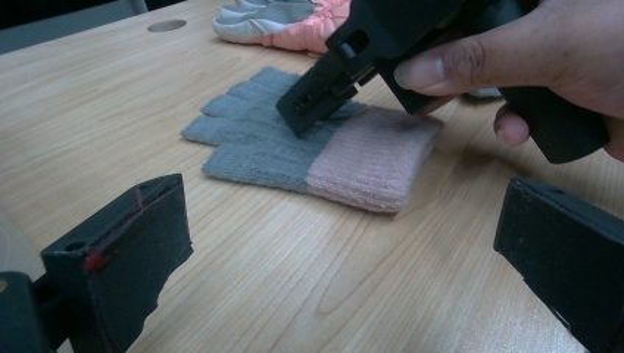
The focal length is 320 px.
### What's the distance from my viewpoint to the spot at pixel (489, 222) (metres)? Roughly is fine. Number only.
0.15

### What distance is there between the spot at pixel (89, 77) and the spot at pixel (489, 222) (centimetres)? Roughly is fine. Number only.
36

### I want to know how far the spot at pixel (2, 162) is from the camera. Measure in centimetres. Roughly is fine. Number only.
21

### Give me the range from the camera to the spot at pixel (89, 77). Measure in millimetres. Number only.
307

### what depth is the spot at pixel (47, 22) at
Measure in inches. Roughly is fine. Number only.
48

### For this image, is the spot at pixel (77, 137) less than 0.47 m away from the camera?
yes

